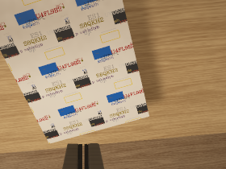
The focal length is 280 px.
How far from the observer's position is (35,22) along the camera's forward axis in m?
0.289

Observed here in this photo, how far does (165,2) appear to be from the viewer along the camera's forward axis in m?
0.334

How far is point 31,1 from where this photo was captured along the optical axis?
0.278m

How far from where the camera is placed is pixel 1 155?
4.462 ft
